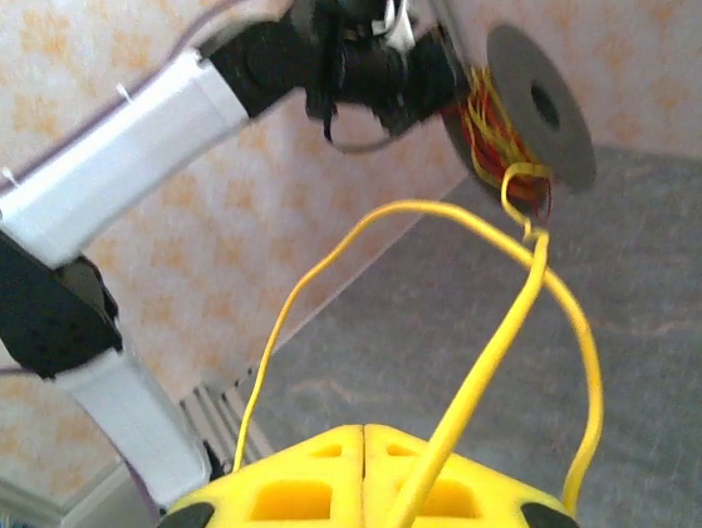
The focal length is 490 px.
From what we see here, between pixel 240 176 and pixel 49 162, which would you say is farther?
pixel 240 176

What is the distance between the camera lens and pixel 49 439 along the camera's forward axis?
744mm

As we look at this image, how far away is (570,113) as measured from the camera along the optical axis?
528 millimetres

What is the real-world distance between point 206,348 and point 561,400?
570 millimetres

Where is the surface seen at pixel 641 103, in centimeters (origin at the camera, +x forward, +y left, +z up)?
(69.0, -41.9, 23.1)

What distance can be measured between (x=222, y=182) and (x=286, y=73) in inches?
16.92

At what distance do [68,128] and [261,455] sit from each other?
50.0 centimetres

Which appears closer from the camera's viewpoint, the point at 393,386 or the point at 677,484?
the point at 677,484

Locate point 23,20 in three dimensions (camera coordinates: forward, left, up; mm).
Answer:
(578, 381, 283)

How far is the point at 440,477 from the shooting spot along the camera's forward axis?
72 mm

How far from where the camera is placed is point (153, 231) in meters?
0.731

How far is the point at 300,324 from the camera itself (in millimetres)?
851

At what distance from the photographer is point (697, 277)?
0.550 metres

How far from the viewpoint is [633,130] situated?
2.392ft

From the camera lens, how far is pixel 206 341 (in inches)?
32.89

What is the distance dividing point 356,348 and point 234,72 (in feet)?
1.573

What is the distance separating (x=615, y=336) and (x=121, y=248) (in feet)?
2.175

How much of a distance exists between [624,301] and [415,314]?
279 mm

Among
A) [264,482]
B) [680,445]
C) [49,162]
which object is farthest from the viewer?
[680,445]

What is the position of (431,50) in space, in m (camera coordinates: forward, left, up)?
(0.440, -0.073, 0.193)

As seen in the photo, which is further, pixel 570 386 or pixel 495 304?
pixel 495 304

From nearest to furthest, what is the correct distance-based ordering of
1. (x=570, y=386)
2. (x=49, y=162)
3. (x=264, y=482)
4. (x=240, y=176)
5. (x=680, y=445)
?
(x=264, y=482) < (x=49, y=162) < (x=680, y=445) < (x=570, y=386) < (x=240, y=176)

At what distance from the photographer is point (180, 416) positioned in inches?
18.82
